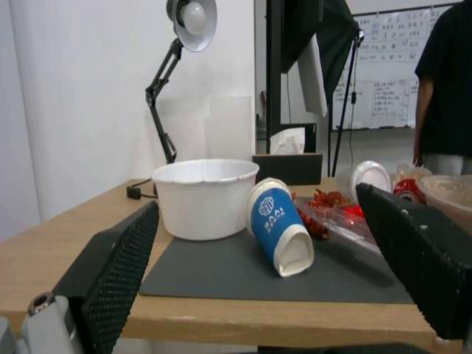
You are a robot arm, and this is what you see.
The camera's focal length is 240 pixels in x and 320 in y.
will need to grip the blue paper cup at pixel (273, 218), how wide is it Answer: I'd put it at 7.3 centimetres.
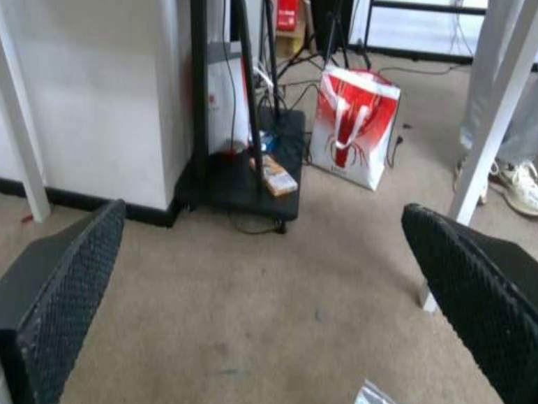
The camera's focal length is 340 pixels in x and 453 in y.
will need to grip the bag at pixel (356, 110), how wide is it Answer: I'd put it at 27.8 centimetres.
